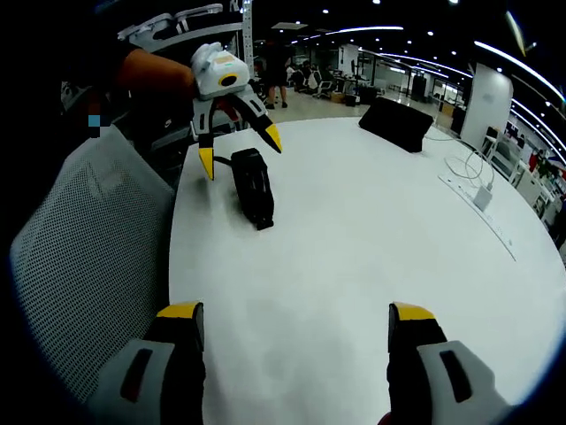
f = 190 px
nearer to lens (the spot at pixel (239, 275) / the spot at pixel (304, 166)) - the spot at pixel (239, 275)
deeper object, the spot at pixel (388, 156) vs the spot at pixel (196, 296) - the spot at pixel (388, 156)
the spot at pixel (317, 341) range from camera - 15 cm
